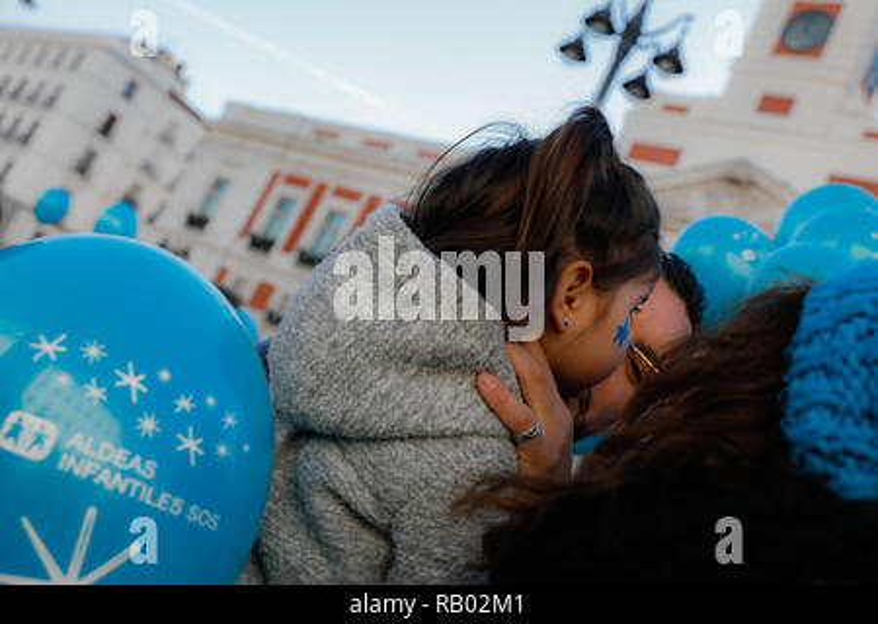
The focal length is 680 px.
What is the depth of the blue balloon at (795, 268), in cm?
197.3
